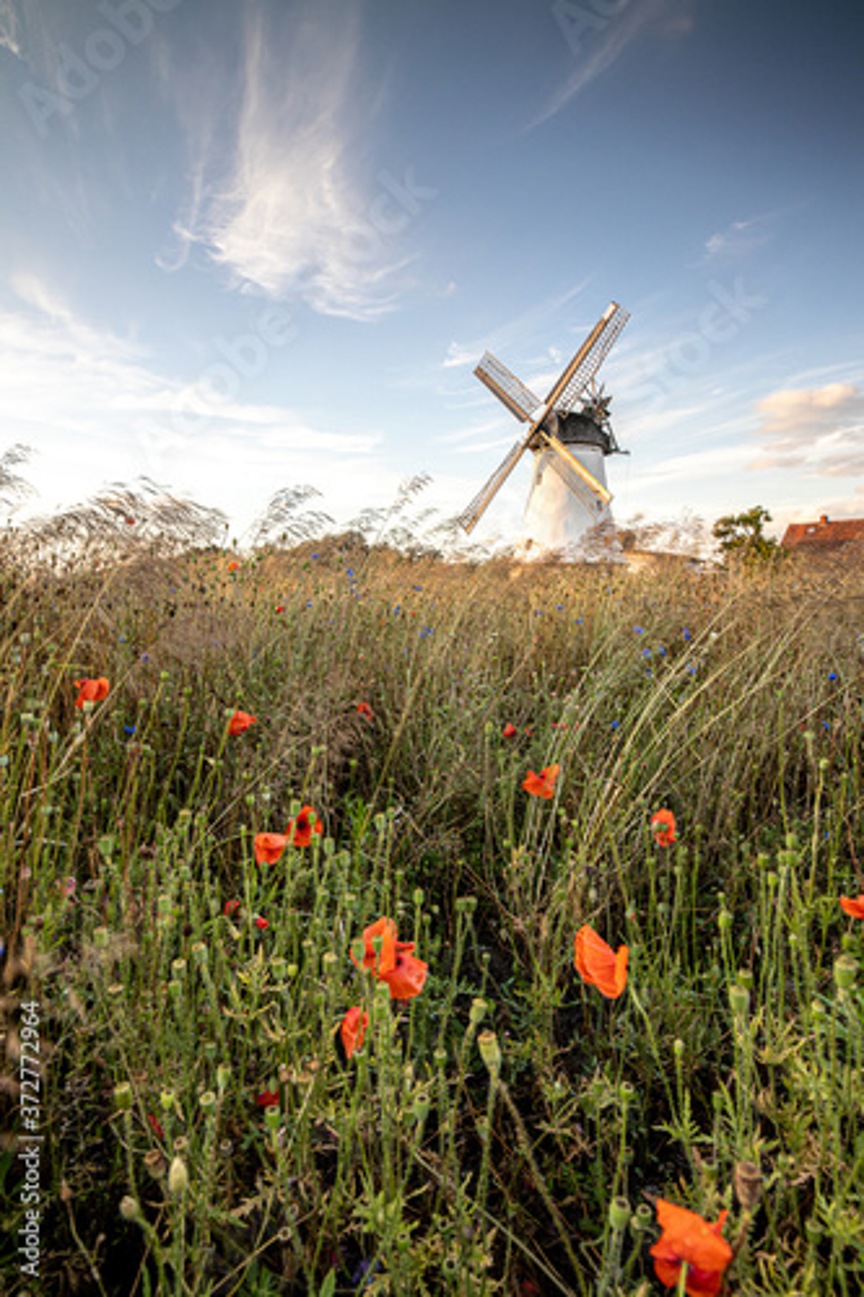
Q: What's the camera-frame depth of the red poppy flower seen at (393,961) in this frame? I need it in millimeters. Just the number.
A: 752
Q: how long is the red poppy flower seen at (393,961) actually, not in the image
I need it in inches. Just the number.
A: 3.0
